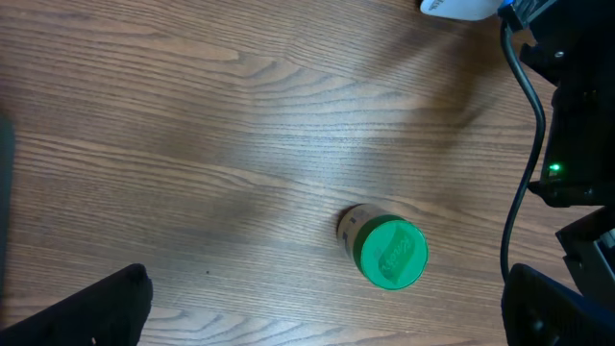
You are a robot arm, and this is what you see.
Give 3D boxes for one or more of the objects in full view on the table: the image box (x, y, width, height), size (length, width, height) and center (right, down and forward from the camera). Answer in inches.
- green-lidded jar: [337, 205, 92, 85]; [2.7, 2.4, 3.5]; [2.7, 2.7, 12.6] in

